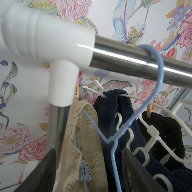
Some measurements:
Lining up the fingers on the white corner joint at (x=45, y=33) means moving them 2 cm left and 9 cm up.
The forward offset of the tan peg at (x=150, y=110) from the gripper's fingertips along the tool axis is 23 cm.
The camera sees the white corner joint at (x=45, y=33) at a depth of 6 cm.
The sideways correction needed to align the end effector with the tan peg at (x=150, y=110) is 20 cm right.
